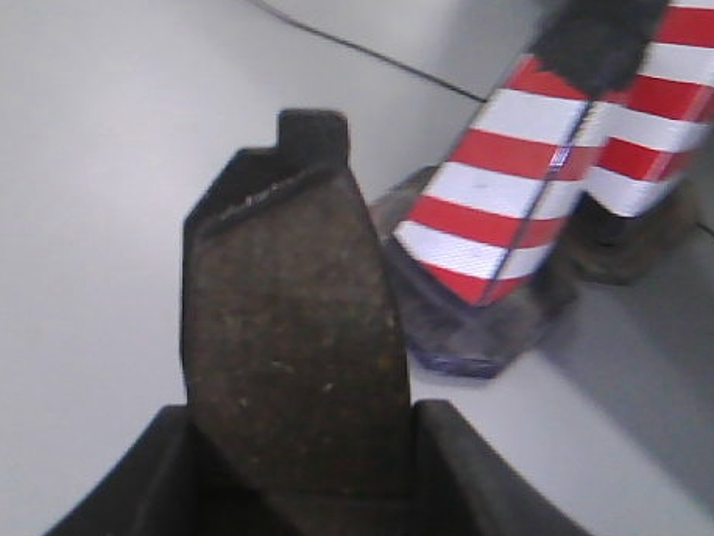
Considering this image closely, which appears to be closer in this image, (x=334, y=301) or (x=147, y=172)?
(x=334, y=301)

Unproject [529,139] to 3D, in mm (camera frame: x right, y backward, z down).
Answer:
(317, -1454, -239)

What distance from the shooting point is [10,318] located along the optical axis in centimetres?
115.1

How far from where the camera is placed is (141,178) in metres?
1.405

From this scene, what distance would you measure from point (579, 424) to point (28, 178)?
103.7cm

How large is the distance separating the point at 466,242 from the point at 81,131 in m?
0.762

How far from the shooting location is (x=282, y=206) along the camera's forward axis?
0.103m

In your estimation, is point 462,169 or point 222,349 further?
point 462,169

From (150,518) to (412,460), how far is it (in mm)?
41

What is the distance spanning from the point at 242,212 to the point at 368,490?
44 mm

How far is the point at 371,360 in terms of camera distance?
4.22 inches

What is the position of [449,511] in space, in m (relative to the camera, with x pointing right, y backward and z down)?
(0.011, -0.095, 0.030)

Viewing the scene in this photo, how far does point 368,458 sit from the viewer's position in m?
0.110

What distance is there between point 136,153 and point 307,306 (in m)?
1.413

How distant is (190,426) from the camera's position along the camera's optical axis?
106 mm

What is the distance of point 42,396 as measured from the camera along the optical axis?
1.082 meters

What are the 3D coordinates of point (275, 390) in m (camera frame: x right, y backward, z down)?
(-0.011, -0.107, 0.017)

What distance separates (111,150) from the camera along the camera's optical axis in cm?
143.5

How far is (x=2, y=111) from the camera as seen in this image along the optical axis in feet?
4.724

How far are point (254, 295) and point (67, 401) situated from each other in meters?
1.081
